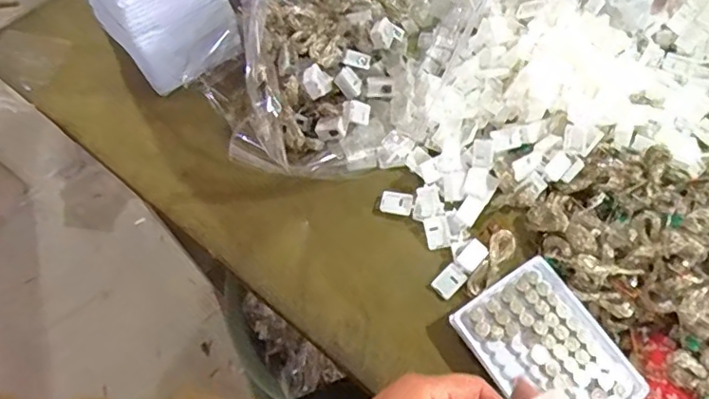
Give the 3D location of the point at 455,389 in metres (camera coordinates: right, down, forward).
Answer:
(0.062, 0.115, 0.341)

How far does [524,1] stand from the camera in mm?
512

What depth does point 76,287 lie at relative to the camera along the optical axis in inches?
46.57

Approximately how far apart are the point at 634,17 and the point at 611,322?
298 millimetres

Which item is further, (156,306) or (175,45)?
(156,306)

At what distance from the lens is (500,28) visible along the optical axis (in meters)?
0.513

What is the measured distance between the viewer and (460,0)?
0.554 m

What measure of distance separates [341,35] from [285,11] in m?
0.054

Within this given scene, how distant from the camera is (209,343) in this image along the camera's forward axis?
115.3 centimetres

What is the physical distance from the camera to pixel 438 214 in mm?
482

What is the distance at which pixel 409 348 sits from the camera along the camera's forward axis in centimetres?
44.8

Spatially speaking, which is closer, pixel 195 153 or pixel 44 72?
pixel 195 153

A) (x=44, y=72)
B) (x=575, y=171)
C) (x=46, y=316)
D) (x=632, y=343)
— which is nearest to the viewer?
(x=632, y=343)

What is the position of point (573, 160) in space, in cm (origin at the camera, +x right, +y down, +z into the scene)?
(19.5, -3.5, 47.2)

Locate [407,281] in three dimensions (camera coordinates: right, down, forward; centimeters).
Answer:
(4.6, 6.8, 46.5)

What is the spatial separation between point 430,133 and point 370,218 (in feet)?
0.320

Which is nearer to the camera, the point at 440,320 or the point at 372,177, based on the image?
the point at 440,320

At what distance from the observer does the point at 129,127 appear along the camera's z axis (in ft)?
1.747

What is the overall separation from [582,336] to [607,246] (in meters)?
0.077

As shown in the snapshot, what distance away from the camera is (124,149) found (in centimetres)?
51.8

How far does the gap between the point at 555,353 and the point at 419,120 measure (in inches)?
9.04

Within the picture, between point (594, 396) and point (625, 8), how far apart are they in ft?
1.180

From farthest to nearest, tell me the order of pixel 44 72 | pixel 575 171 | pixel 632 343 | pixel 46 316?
1. pixel 46 316
2. pixel 44 72
3. pixel 575 171
4. pixel 632 343
